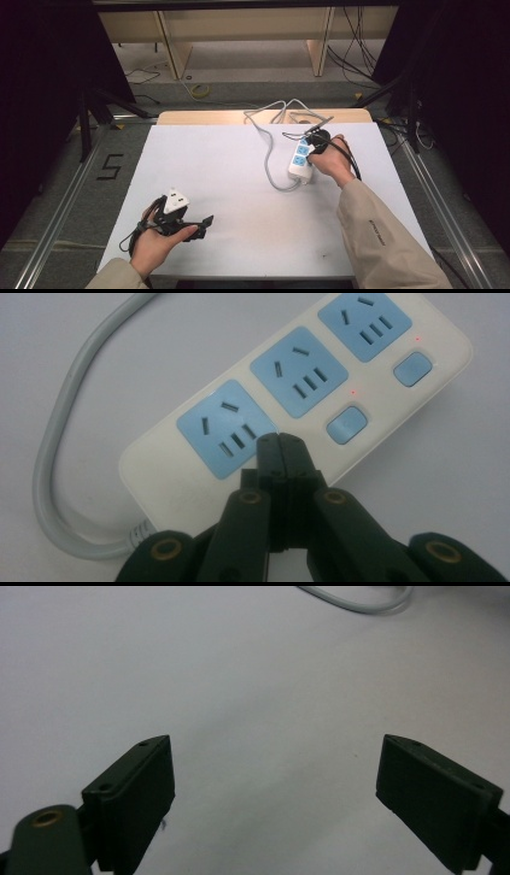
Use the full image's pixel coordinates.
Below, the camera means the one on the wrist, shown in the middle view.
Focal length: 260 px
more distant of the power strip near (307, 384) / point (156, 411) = point (156, 411)
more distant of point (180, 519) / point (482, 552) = point (482, 552)
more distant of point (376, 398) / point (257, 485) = point (376, 398)
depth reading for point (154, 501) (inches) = 4.3
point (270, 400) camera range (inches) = 4.6
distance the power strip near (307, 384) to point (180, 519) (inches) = 3.2
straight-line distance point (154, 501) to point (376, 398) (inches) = 4.2
